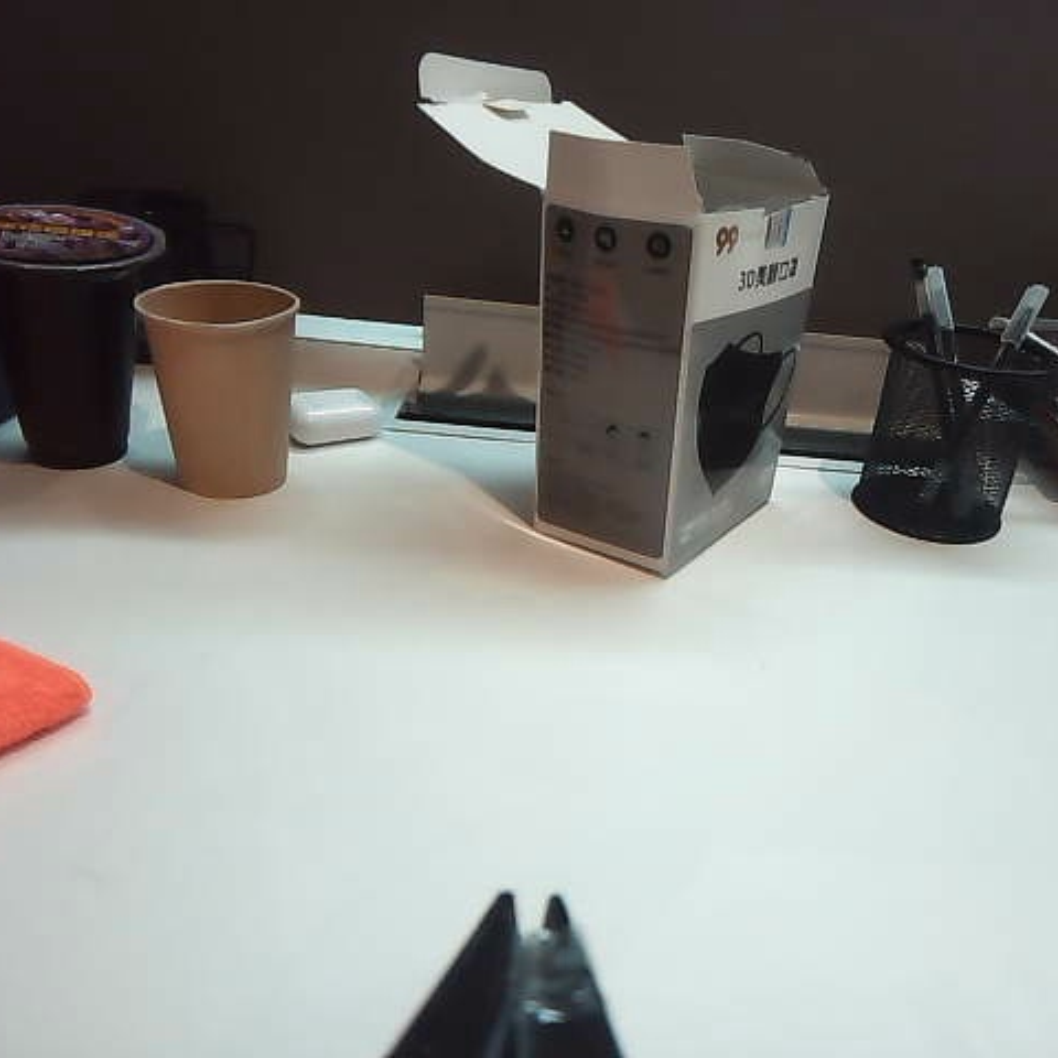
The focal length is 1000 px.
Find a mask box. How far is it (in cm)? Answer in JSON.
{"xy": [677, 247], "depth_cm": 41.3}
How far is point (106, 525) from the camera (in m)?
0.475
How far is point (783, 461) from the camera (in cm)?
62.8
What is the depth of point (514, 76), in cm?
51.7
